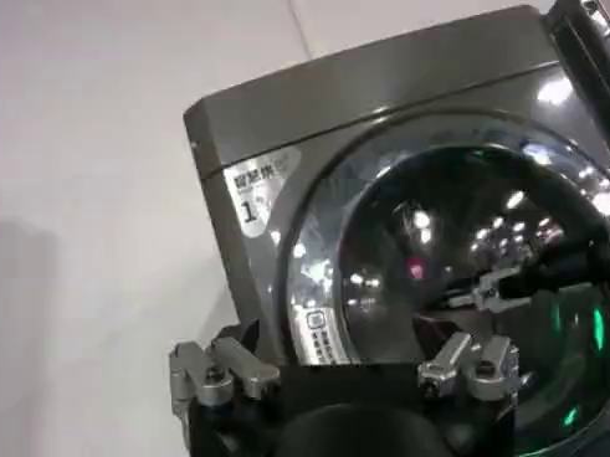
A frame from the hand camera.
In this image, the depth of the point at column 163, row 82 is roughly 161 centimetres.
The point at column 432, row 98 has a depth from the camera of 68 centimetres.
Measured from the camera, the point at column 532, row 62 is 70 centimetres away.
